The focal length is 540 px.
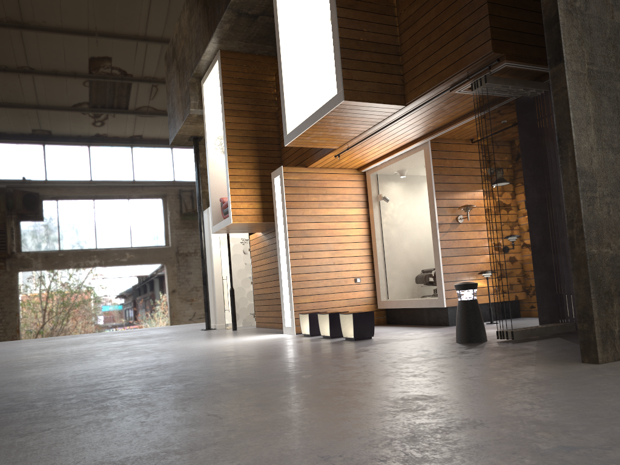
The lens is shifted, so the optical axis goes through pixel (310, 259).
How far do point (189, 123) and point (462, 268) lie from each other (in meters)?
7.76

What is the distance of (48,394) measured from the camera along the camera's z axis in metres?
4.73

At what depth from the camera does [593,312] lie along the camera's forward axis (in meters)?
4.02

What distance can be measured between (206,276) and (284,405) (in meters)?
10.9

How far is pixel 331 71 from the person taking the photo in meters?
8.81

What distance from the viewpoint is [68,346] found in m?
11.8

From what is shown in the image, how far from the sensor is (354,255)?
10.3 metres

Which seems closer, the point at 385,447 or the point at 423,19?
the point at 385,447

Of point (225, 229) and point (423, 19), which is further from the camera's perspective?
point (225, 229)

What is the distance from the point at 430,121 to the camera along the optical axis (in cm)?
781

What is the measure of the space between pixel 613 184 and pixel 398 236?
6.29m

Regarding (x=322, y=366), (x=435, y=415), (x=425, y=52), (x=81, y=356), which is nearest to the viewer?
(x=435, y=415)

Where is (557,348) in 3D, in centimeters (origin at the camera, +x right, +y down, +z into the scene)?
(234, 84, 505)

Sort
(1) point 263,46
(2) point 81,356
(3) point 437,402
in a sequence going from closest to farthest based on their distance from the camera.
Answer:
(3) point 437,402 → (2) point 81,356 → (1) point 263,46

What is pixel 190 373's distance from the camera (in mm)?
5359

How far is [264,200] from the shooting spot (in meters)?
10.9

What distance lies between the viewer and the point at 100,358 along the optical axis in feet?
26.4

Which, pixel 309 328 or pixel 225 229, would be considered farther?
pixel 225 229

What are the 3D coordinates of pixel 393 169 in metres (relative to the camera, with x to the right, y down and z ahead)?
(1.59, -1.69, 10.15)

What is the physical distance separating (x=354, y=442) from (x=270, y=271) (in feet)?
31.6

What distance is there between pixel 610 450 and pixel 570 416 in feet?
1.79

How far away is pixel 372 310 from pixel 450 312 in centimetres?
191

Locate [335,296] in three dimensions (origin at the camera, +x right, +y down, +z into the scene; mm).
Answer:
(469, 703, 10011)
